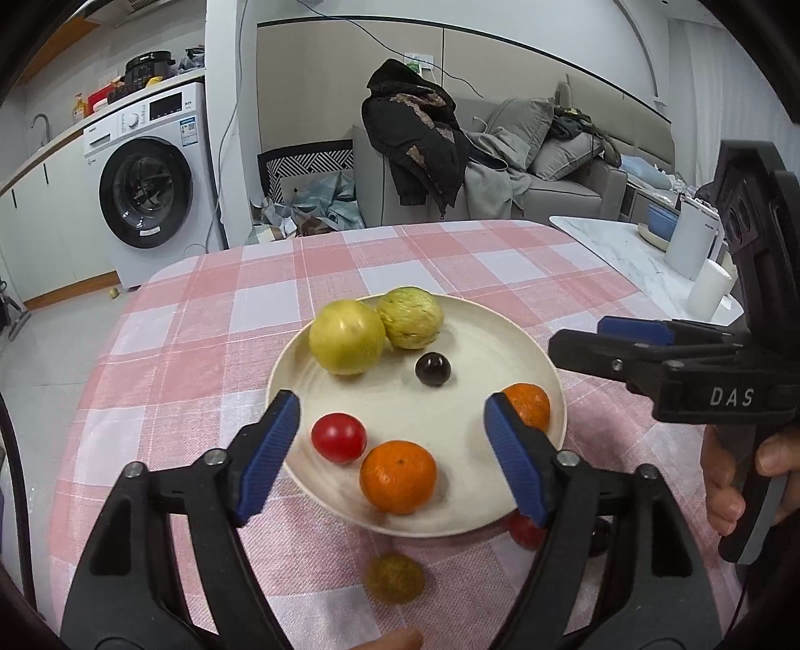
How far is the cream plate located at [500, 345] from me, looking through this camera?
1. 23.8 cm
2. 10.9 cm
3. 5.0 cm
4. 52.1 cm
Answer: 1
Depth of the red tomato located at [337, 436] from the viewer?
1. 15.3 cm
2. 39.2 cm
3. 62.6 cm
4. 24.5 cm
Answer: 1
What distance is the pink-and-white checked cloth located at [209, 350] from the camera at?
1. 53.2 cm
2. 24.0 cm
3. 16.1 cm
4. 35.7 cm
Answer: 2
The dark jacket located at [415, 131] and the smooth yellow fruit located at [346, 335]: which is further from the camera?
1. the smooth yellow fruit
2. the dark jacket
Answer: 2
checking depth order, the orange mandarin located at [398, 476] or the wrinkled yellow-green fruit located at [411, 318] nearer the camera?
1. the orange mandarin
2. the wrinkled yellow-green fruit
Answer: 1
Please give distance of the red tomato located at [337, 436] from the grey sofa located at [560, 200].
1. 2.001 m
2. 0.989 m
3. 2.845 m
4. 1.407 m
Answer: 4
